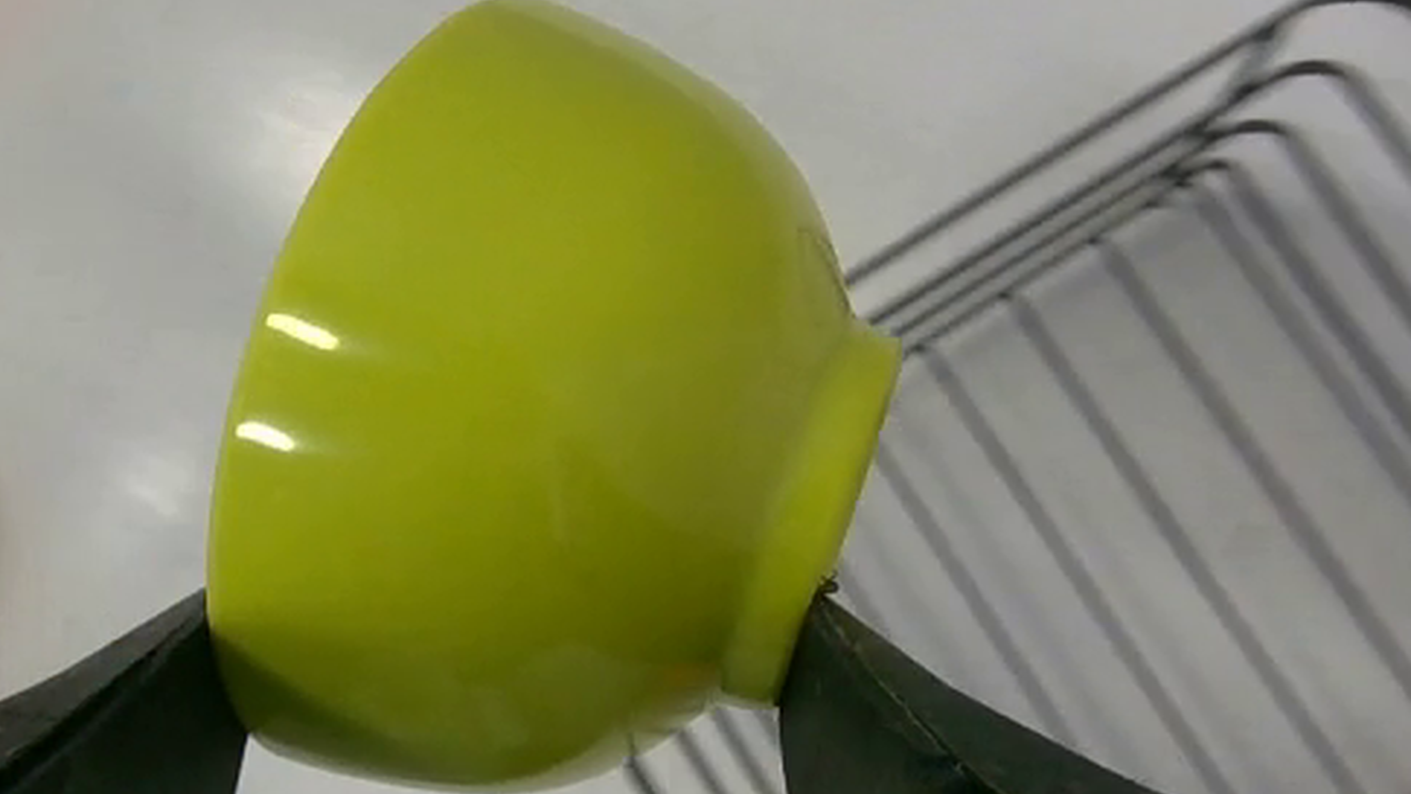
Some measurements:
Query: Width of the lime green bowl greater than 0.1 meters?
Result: no
